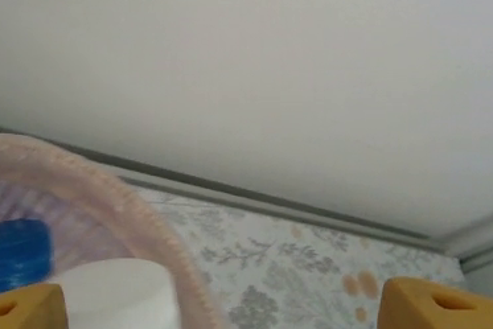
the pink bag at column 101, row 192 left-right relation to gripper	Left
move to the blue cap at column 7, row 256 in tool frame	Left: 7.6 centimeters, down: 5.5 centimeters, forward: 7.5 centimeters
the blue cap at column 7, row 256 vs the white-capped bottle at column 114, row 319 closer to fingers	The white-capped bottle
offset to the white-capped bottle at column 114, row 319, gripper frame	Left: 2.8 centimeters, down: 3.7 centimeters, forward: 3.1 centimeters
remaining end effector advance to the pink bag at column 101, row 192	9.2 centimeters
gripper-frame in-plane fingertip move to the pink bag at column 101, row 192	Left: 4.4 centimeters, down: 3.8 centimeters
